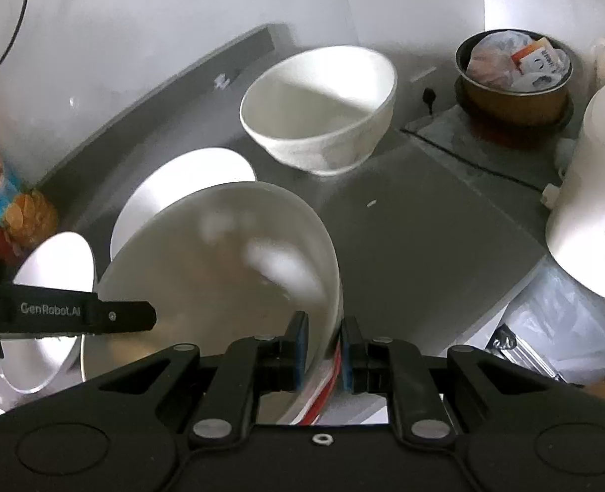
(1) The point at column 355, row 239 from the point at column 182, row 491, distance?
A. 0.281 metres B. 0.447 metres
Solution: A. 0.281 metres
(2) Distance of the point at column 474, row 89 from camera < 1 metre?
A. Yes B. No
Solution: A. Yes
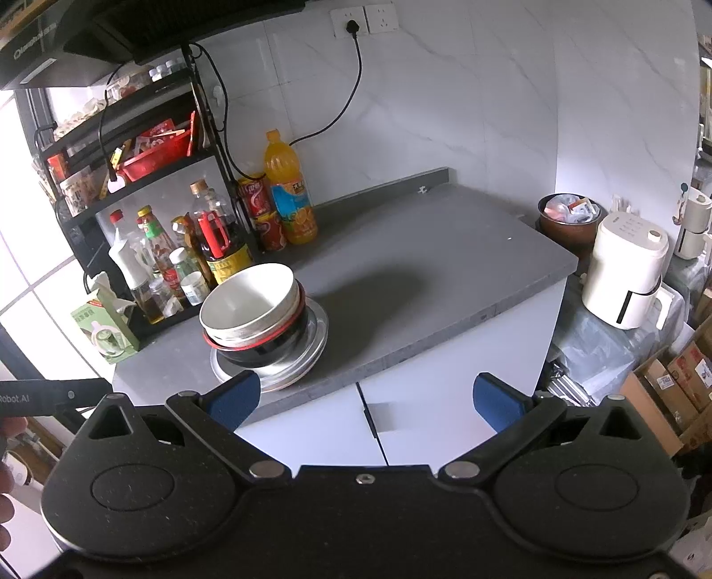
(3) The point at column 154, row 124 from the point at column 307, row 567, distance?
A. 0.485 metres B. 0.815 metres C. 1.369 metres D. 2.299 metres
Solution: B. 0.815 metres
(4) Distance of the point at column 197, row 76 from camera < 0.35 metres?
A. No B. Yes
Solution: A. No
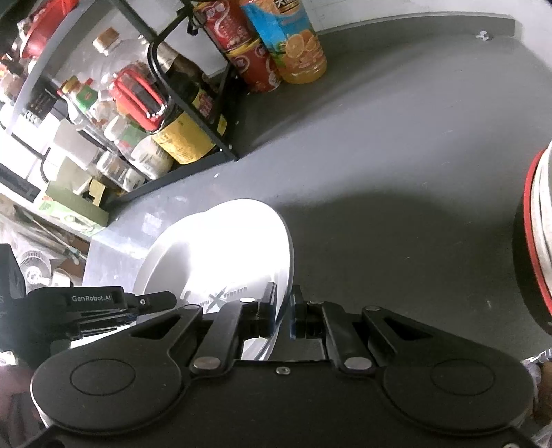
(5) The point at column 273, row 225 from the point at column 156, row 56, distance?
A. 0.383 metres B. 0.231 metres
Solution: B. 0.231 metres
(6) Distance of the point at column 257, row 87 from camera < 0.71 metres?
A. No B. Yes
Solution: B. Yes
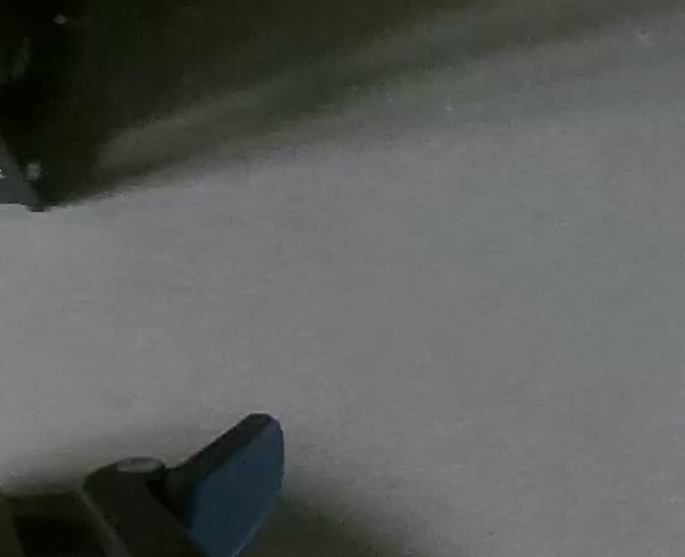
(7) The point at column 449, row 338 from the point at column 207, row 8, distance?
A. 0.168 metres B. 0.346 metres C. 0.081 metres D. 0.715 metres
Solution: A. 0.168 metres
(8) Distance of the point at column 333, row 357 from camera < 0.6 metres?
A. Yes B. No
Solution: A. Yes
